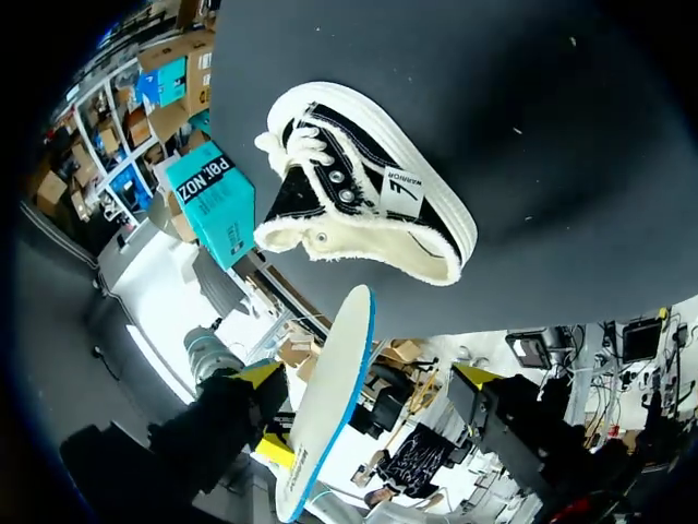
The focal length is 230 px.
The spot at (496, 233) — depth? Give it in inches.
Close to 7.3 inches.
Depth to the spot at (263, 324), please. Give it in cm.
282.1 centimeters.
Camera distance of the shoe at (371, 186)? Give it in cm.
About 16.0 centimeters from the camera.
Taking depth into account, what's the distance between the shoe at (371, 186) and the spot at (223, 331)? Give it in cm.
Roughly 321.8 centimeters in a straight line.
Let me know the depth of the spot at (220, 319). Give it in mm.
The spot at (220, 319) sits about 1607 millimeters away.
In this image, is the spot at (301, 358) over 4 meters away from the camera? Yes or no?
No
